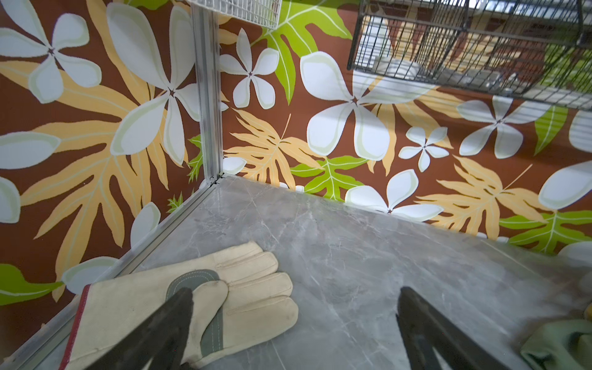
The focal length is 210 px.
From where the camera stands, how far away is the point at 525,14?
30.7 cm

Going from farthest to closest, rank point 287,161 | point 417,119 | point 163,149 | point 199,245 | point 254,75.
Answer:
point 287,161, point 254,75, point 417,119, point 163,149, point 199,245

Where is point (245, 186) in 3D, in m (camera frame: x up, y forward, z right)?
(-0.007, 0.509, -0.120)

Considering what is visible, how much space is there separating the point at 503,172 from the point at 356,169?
29.7 cm

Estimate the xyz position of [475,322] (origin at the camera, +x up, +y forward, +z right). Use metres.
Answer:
(-0.192, 0.305, 0.266)

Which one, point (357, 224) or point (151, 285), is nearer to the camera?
point (151, 285)

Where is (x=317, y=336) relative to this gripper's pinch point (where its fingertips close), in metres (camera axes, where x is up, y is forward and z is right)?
(-0.130, 0.167, 0.029)

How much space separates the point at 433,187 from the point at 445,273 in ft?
0.61

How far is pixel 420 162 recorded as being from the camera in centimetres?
46.2

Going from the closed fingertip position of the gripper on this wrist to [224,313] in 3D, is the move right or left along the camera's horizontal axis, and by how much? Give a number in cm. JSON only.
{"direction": "left", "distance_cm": 8.6}

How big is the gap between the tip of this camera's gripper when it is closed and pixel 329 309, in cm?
23.4

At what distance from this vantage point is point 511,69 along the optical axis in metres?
0.36

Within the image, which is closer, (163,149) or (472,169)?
(163,149)

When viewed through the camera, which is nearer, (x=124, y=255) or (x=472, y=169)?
(x=124, y=255)

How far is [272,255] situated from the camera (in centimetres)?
33.2

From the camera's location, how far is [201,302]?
0.833 feet

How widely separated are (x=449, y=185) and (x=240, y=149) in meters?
0.51

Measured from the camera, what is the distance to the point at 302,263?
34.8cm

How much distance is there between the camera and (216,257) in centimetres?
32.2

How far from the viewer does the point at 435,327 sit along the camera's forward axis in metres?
0.07

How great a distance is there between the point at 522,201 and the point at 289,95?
0.56 metres

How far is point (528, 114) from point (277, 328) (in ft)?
1.80

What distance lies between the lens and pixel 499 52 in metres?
0.35

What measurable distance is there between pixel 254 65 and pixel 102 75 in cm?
26.1

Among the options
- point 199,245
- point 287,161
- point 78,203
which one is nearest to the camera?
point 78,203

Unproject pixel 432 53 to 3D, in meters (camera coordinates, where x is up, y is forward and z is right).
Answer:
(0.214, 0.368, 0.244)

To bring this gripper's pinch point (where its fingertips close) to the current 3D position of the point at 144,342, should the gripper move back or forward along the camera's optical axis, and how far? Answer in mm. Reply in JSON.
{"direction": "back", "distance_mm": 28}
